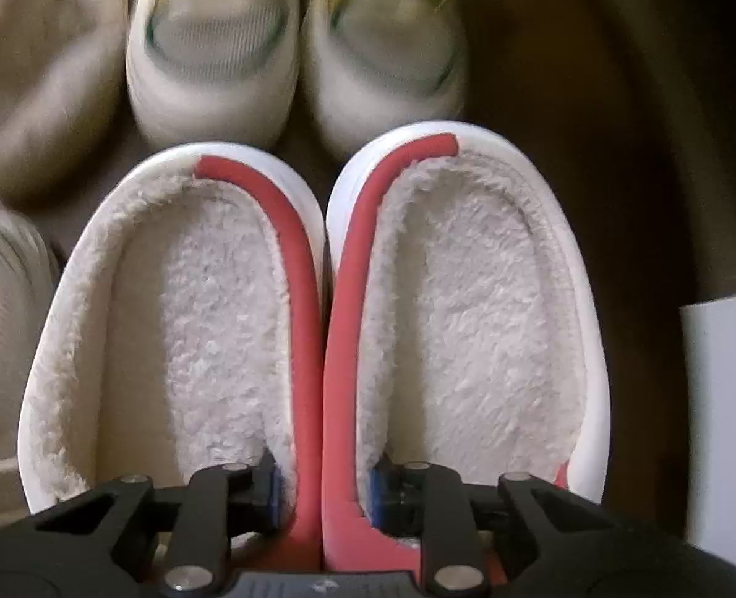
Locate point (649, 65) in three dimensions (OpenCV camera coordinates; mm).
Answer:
(272, -226, 341)

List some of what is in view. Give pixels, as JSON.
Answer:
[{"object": "red-and-white fleece slippers", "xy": [317, 331]}]

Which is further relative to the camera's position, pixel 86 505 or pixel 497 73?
pixel 497 73

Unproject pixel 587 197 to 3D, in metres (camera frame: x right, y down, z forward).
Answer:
(0.152, -0.072, 0.289)

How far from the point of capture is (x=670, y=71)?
13.64 inches

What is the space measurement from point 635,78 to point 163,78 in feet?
1.240

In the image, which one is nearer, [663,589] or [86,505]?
[663,589]

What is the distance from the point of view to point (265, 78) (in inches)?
9.65

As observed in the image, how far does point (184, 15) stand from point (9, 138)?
134 millimetres

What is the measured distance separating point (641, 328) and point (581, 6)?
29.6cm

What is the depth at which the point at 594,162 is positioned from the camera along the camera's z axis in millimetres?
297

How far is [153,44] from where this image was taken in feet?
0.766

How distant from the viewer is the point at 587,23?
0.331m

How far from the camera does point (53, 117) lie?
0.702 ft

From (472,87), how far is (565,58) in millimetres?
110

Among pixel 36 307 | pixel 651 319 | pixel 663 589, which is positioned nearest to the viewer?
pixel 663 589

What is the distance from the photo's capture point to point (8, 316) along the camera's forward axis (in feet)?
0.626

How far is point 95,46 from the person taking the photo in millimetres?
226
